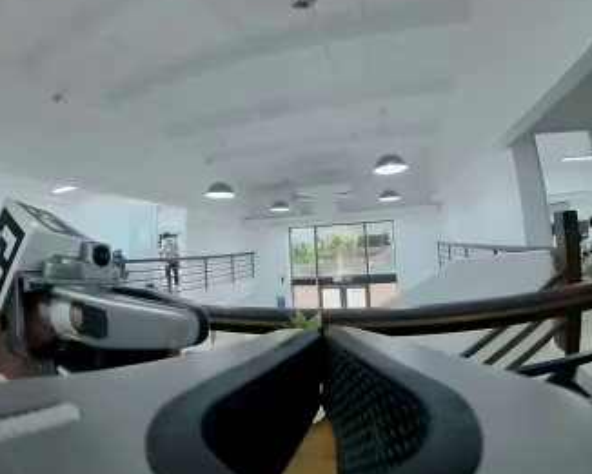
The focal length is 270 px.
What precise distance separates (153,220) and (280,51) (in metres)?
5.014

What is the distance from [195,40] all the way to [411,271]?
6.360 metres

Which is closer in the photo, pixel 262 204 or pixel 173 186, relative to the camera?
pixel 173 186

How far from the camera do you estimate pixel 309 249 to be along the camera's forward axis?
7.140m

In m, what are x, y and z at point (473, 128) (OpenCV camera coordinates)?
(2.387, -1.432, 3.041)

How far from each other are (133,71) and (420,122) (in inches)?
194.42

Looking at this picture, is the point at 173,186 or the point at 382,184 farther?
the point at 382,184

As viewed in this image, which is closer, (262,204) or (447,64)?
(447,64)

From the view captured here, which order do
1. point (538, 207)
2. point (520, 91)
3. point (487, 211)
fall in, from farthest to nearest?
point (487, 211) > point (538, 207) > point (520, 91)

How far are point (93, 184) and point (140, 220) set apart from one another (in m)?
1.728

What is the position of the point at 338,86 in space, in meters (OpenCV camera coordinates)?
(0.623, -2.304, 3.756)

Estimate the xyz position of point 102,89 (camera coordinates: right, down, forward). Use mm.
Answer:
(-3105, -2168, 3503)

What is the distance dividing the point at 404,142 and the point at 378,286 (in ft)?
11.522

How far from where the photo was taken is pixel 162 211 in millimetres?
6602

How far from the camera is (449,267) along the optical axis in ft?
6.636

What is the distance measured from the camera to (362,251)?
679.4 centimetres

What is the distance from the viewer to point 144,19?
2321mm

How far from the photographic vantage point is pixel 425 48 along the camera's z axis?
9.153ft

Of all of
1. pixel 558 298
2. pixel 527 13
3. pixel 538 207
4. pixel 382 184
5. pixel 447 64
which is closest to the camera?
pixel 558 298

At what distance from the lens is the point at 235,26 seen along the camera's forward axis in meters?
2.599

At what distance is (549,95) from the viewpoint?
1388 millimetres

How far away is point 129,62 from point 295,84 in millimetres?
2393

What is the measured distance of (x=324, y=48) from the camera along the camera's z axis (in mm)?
2954
